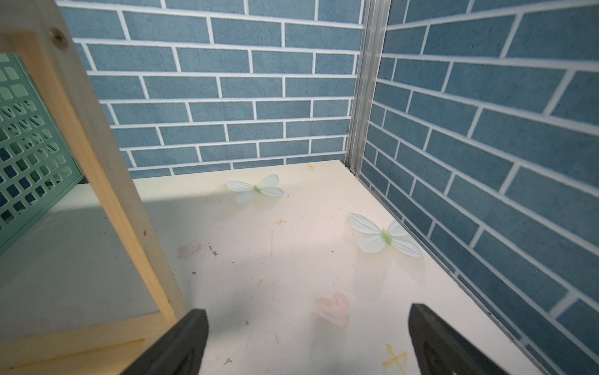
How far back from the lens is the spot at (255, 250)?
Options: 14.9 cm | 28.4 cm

28.4 cm

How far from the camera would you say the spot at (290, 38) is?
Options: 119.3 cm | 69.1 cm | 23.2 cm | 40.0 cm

40.0 cm

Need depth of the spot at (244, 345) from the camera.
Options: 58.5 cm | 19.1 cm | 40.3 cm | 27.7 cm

19.1 cm

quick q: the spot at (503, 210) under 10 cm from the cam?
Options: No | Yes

No

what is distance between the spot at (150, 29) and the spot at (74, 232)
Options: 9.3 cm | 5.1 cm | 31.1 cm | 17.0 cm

31.1 cm

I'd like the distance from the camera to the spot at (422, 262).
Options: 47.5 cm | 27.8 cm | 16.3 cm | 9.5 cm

27.8 cm

